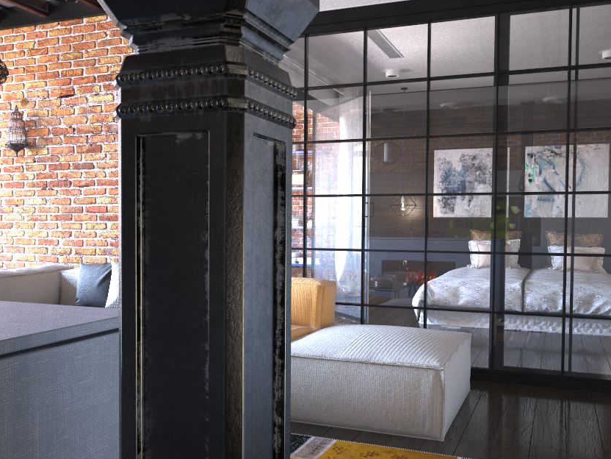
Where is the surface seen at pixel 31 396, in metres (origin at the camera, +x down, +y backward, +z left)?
(0.21, -0.81, 0.35)

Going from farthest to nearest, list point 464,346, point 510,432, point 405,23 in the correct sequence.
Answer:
point 405,23 → point 464,346 → point 510,432

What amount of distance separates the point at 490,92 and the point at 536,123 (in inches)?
13.6

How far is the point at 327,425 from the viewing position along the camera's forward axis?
3172 millimetres

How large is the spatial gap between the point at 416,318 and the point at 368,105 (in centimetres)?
147

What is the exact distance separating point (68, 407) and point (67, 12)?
4839 millimetres

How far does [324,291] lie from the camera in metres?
4.01

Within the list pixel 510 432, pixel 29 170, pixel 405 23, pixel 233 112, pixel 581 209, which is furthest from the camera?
pixel 29 170

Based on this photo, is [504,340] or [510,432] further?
[504,340]

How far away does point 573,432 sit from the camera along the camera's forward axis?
123 inches

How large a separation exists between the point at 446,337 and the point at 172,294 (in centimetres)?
313

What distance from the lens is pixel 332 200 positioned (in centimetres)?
454

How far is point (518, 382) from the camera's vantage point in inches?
161

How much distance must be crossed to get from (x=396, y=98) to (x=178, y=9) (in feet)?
12.6

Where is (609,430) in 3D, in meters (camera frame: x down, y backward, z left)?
(0.97, -3.17, -1.47)

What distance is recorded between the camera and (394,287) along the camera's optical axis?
438cm

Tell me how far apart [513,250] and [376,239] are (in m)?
0.88

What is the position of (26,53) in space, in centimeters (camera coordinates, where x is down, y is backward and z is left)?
(-143, -526, 227)

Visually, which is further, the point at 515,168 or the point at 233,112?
the point at 515,168

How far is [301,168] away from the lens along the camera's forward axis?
4.62 metres

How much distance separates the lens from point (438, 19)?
4.27 m

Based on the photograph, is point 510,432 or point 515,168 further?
point 515,168

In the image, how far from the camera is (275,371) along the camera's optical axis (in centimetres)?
74
